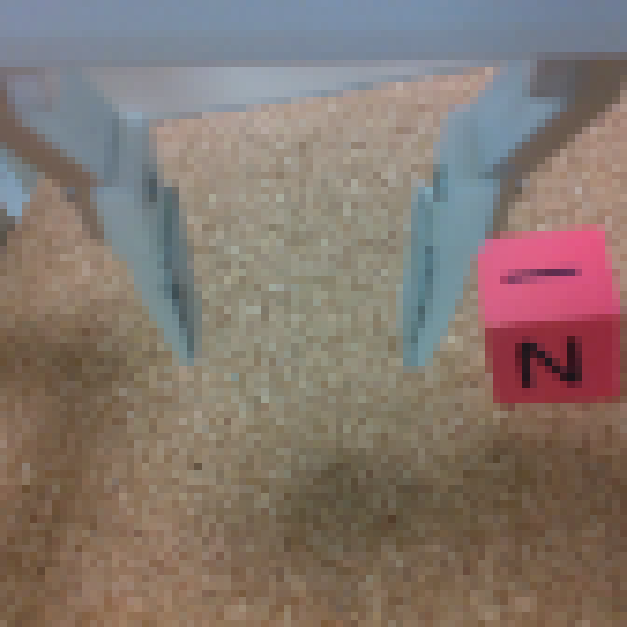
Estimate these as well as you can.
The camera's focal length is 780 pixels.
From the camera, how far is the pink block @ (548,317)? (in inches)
Looks like 8.2 inches.
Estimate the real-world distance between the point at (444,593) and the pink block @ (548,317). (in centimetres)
My estimate is 7.6 centimetres.
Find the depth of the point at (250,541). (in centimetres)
I'd say 22.1 centimetres.
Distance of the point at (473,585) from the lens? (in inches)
It's about 7.8 inches away.
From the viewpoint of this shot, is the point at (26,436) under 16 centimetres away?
no
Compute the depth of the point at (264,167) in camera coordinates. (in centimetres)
34.0 centimetres or so.
